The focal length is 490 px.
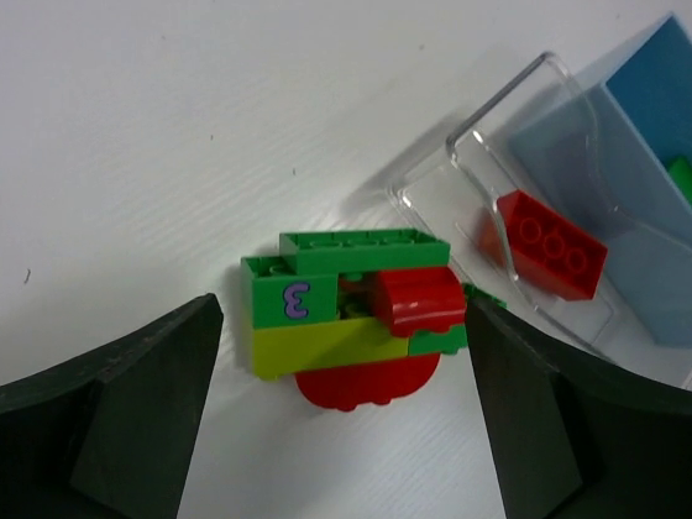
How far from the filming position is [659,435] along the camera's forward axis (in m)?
0.053

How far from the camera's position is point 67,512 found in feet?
0.252

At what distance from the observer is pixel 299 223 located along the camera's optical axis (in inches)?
9.10

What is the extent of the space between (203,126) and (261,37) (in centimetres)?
5.6

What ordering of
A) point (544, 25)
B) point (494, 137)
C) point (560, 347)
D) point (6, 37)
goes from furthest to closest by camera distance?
1. point (544, 25)
2. point (494, 137)
3. point (6, 37)
4. point (560, 347)

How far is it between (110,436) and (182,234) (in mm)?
135

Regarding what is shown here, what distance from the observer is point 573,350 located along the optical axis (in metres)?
0.096

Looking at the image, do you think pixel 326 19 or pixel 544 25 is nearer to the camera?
pixel 326 19

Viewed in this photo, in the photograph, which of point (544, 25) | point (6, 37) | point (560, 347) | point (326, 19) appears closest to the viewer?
point (560, 347)

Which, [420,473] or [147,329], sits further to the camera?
[420,473]

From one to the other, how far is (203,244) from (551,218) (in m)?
0.174

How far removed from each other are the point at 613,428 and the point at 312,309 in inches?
4.98

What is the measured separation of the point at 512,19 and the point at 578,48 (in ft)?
0.173

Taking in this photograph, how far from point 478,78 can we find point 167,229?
19.2 cm

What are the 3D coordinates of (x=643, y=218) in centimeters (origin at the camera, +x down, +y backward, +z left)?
(-2.1, -23.6, -14.9)

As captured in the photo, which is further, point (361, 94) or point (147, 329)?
point (361, 94)

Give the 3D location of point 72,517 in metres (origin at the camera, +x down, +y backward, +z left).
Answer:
(0.041, -0.078, 0.043)

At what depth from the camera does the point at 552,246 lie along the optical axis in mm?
249

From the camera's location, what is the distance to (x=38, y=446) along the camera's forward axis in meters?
0.070

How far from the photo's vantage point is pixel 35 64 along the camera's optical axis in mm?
204

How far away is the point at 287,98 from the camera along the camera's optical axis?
0.237 m

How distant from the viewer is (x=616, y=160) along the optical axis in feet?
0.741

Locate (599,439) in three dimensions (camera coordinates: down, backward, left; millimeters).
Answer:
(25, -67, -36)
